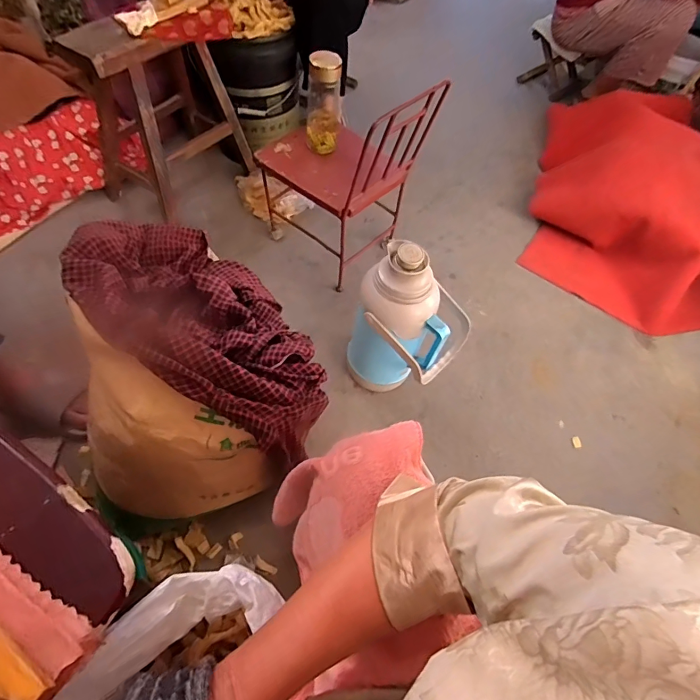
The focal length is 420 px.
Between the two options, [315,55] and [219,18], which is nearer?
[315,55]

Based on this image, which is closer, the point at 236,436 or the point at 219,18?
the point at 236,436

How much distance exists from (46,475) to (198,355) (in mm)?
203

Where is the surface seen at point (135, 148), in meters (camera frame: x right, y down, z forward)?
(-0.616, -0.581, 1.253)

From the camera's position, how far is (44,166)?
3.799 ft

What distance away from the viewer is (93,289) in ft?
1.939

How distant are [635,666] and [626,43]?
1.927m

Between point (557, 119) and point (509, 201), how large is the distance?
278 mm

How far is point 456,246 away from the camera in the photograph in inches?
52.19

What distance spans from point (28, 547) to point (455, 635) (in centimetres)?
41.1

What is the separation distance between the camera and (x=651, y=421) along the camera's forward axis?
1.019 m

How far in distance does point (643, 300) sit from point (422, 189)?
0.746 metres

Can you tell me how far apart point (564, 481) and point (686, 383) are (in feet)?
1.582

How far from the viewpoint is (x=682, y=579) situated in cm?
18.2

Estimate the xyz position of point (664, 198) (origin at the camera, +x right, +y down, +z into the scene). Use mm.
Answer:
(849, -409, 1125)

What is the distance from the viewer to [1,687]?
0.337 m

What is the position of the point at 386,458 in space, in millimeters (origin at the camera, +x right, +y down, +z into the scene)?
(37, 106, 411)

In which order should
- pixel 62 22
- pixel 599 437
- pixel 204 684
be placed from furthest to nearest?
1. pixel 62 22
2. pixel 599 437
3. pixel 204 684

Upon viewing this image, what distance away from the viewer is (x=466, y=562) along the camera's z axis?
0.291 meters

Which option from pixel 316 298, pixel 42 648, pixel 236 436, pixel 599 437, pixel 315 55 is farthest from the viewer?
pixel 316 298

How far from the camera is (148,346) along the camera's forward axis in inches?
21.35

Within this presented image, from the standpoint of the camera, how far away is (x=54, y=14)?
151.9 cm
